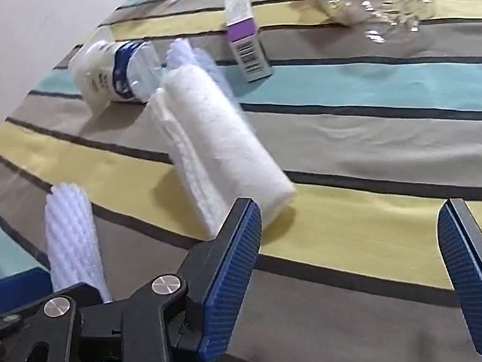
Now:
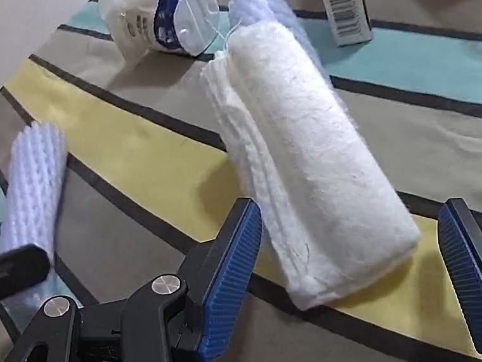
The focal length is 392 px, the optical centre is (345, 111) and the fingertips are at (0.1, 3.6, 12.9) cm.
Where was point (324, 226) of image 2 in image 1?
[229, 188]
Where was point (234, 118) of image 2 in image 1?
[170, 127]
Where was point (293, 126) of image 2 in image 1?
[206, 126]
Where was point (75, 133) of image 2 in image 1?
[55, 170]
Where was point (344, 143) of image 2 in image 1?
[239, 134]
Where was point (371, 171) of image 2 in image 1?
[257, 151]
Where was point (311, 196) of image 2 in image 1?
[219, 169]
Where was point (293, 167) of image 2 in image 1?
[207, 152]
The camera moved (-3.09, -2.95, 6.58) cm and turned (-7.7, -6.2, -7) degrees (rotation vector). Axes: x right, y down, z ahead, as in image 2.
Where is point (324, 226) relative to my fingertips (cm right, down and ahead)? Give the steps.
In image 1: (229, 188)
Lens distortion: small
Without the rotation = (229, 188) rotated by (7.7, 6.2, 7) degrees = (270, 122)
Shift in y = 122 - 226 = -104 px
Pixels from centre = 122 - 111 = 11 px
Depth = (focal length × move down - pixels from centre × move ahead) / shift = (392 × (-2.95) - 11 × 6.58) / (-104) = (-1156.4 - 72.38) / (-104) = -1228.78 / (-104) = 11.8 cm
Right of the camera ≈ -0.7 cm
Down from the camera ≈ 3.6 cm
From the fingertips = (right, down, depth) - fingertips = (-0.7, 3.6, 11.8) - (0.1, 3.6, 12.9) = (-0.8, 0.0, -1.1) cm
Between the fingers? yes
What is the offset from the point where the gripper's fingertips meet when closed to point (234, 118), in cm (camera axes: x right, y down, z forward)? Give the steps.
In image 1: (170, 127)
Lens distortion: noticeable, but triangulation still works here
Without the rotation = (170, 127) rotated by (7.7, 6.2, 7) degrees = (220, 56)
Shift in y = 56 - 118 = -62 px
Pixels from centre = 56 - 111 = -55 px
Depth = (focal length × move down - pixels from centre × move ahead) / shift = (392 × (-2.95) - (-55) × 6.58) / (-62) = (-1156.4 - (-361.9)) / (-62) = -794.5 / (-62) = 12.8 cm
Right of the camera = (x - centre x) × depth / focal length = (234 - 345) × 12.8 / 392 = -3.6 cm
Down from the camera = (y - centre y) × depth / focal length = (118 - 111) × 12.8 / 392 = 0.2 cm
From the fingertips = (right, down, depth) - fingertips = (-3.6, 0.2, 12.8) - (0.1, 3.6, 12.9) = (-3.7, -3.4, -0.1) cm
Between the fingers? no
